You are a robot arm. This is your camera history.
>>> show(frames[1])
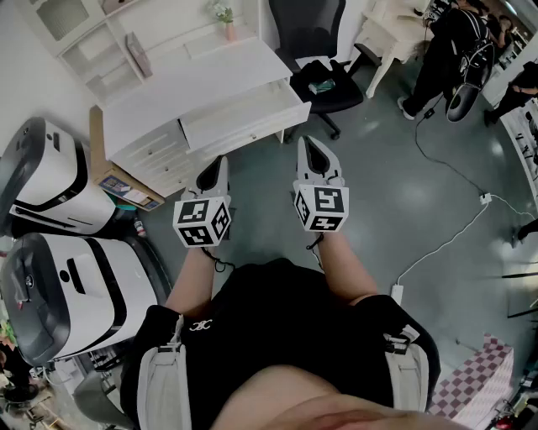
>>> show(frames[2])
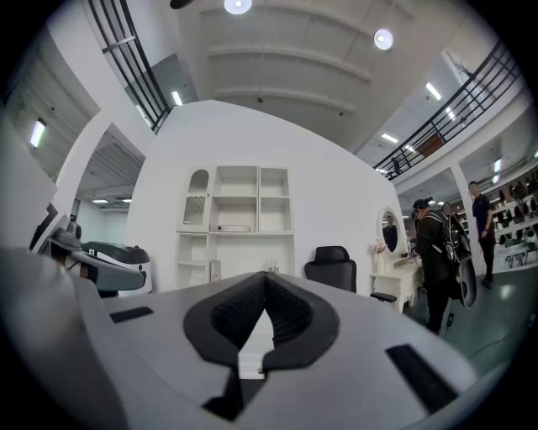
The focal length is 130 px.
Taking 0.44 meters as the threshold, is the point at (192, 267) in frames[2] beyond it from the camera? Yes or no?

Yes.

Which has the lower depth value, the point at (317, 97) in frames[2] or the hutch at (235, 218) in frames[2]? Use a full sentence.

Between the point at (317, 97) in frames[2] and the hutch at (235, 218) in frames[2], the one that comes first in depth is the hutch at (235, 218) in frames[2].

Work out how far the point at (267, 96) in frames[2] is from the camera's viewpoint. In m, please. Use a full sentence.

Seen from the camera, the point at (267, 96) in frames[2] lies at a depth of 3.49 meters.

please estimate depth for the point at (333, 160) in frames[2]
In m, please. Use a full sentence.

The photo places the point at (333, 160) in frames[2] at a depth of 1.65 meters.

